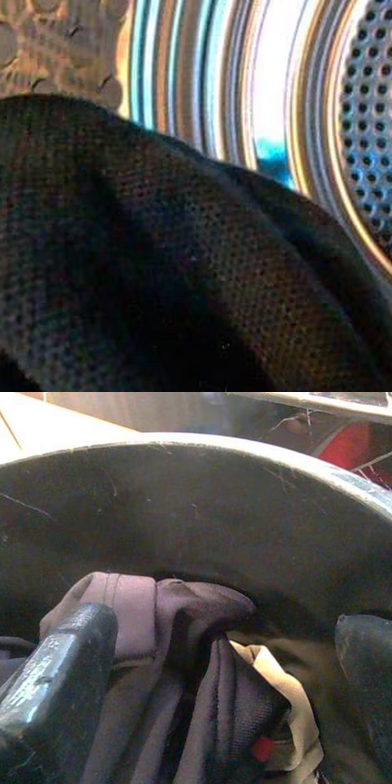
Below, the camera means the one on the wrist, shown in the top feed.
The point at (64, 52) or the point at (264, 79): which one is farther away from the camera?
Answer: The point at (264, 79)
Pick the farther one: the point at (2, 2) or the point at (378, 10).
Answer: The point at (378, 10)
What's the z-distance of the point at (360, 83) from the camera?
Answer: 42.1cm
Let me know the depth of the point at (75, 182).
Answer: 6.4cm
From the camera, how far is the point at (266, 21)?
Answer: 41.8cm
